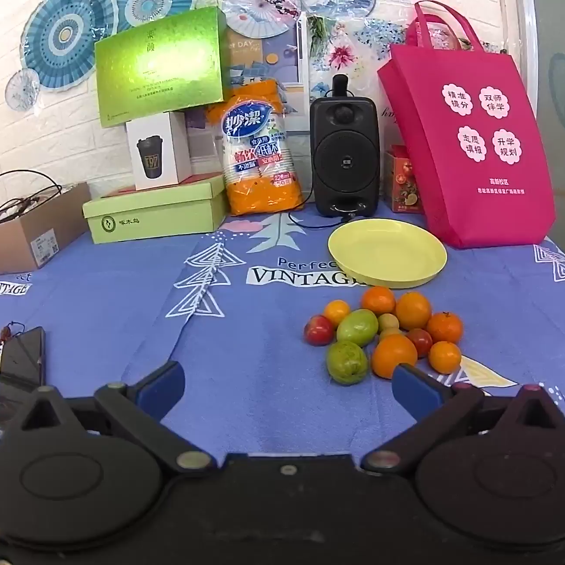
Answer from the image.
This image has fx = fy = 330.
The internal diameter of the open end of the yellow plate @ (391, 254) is 17.3 cm.
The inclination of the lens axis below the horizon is 34°.
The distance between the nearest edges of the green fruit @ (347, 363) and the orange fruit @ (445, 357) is 6.2 cm.
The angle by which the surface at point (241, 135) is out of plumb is 8°.
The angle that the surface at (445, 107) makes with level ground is 55°.
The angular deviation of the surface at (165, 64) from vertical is 5°.
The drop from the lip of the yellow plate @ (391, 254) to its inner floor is 1.7 cm.
